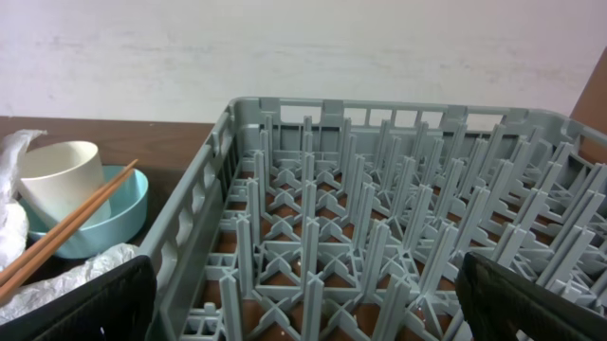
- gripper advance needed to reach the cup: 17.2 cm
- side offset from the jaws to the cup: left by 21.3 cm
